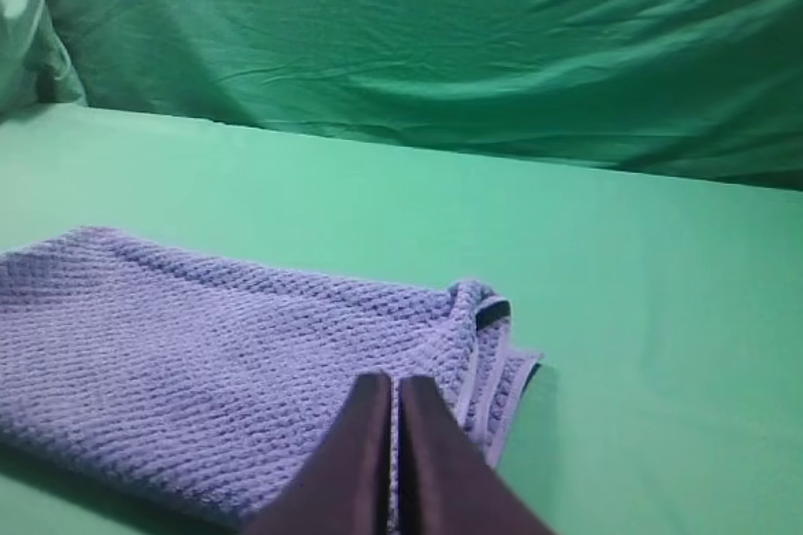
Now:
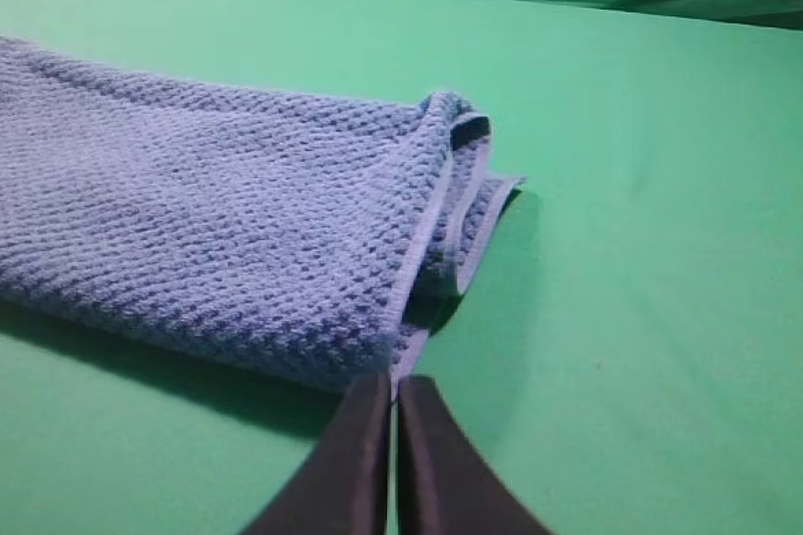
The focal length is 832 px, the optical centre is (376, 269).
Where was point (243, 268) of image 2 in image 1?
[301, 457]
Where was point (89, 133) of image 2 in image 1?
[166, 316]
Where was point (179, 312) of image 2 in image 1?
[249, 501]
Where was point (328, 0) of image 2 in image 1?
[365, 167]
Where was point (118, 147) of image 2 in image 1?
[192, 331]
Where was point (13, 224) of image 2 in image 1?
[106, 411]
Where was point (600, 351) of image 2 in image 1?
[609, 529]
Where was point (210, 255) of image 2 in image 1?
[273, 444]
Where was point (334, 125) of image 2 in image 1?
[375, 309]
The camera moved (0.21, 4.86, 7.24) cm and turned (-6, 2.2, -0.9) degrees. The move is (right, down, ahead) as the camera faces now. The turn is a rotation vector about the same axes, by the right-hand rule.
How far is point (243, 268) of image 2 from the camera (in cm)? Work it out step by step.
Match in image 1: (301, 457)
Lens distortion: small
Without the rotation = (301, 457) rotated by (6, -2.2, 0.9) degrees = (268, 366)
Shift in y = 366 − 268 = 98 px
Pixels from centre = 366 − 269 = 97 px
Depth = (focal length × move down − pixels from centre × move ahead) ÷ shift = (832 × 4.86 − 97 × 7.24) ÷ 98 = (4043.52 − 702.28) ÷ 98 = 3341.24 ÷ 98 = 34.1 cm
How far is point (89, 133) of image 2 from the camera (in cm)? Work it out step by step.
Match in image 1: (166, 316)
Lens distortion: small
Without the rotation = (166, 316) rotated by (6, -2.2, 0.9) degrees = (132, 225)
Shift in y = 225 − 133 = 92 px
Pixels from centre = 225 − 269 = -44 px
Depth = (focal length × move down − pixels from centre × move ahead) ÷ shift = (832 × 4.86 − (-44) × 7.24) ÷ 92 = (4043.52 − (-318.56)) ÷ 92 = 4362.08 ÷ 92 = 47.4 cm
